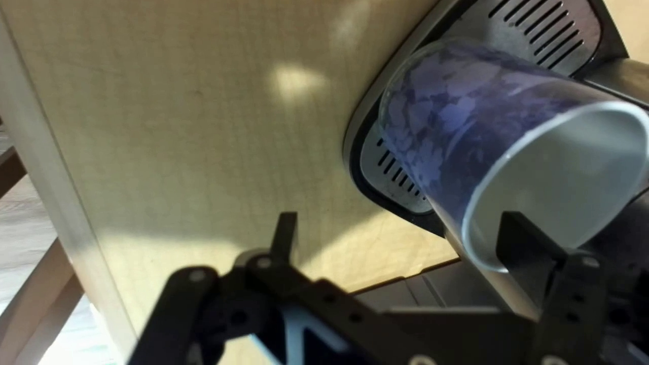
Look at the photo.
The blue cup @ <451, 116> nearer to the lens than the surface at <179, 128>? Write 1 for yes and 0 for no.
1
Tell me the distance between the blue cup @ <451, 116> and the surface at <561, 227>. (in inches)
The distance is about 2.9 in.
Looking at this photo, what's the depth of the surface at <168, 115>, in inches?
Roughly 7.8 in.
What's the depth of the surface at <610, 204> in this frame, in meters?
I'd say 0.159 m.
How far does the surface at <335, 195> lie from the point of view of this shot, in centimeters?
Roughly 25.9 cm.
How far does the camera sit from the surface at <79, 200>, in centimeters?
Close to 21.1 cm.
